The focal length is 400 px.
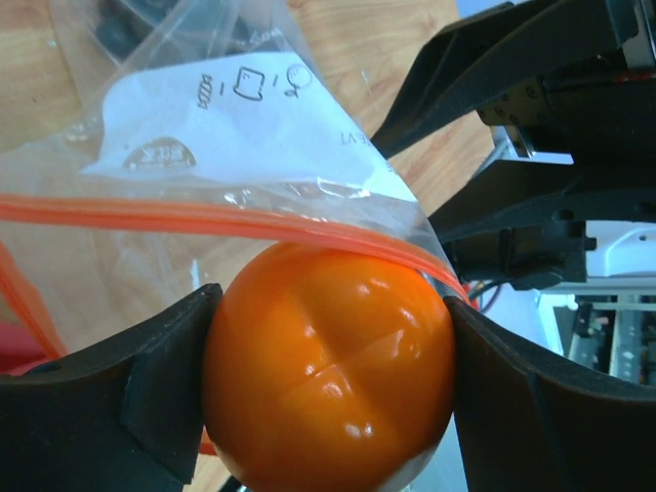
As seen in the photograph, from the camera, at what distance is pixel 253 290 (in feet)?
0.356

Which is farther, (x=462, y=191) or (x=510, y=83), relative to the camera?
(x=462, y=191)

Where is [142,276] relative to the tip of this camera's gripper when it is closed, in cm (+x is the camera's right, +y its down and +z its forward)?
(-10.2, -0.4, 6.4)

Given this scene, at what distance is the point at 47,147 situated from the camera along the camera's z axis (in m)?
0.182

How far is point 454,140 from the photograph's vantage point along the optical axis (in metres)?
0.528

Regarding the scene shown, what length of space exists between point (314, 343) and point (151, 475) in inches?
1.87

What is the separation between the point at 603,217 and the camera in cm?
18.0

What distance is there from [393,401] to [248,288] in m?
0.048

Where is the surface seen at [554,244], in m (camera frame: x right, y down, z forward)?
(0.210, -0.005, 0.381)

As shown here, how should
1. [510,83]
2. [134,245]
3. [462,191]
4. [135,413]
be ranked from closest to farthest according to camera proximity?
[135,413] → [510,83] → [134,245] → [462,191]

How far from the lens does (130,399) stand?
0.080m

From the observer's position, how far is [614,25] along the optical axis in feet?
0.411

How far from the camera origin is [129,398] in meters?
0.080

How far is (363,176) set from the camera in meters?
0.132

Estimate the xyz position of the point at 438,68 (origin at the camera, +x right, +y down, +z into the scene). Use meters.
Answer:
(0.049, -0.085, 0.186)

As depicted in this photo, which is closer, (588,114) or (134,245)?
(588,114)

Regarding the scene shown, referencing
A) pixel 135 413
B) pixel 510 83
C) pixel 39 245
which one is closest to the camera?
pixel 135 413

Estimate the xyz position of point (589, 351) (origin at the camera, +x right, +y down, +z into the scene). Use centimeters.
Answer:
(265.3, 105.2, 410.7)

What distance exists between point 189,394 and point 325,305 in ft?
0.155

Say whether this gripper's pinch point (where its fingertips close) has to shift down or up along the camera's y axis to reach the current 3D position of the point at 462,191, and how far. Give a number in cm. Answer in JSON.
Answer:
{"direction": "up", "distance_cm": 5.2}

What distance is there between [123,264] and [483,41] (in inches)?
8.10

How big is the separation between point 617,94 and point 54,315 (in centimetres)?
25.6

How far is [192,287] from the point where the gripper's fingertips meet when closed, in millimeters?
120

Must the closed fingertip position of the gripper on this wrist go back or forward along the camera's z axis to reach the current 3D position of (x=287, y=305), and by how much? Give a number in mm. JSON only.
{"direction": "back", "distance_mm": 46}

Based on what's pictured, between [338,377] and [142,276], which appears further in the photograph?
[142,276]

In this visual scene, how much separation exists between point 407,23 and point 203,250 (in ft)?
1.228

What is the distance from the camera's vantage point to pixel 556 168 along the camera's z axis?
198 mm
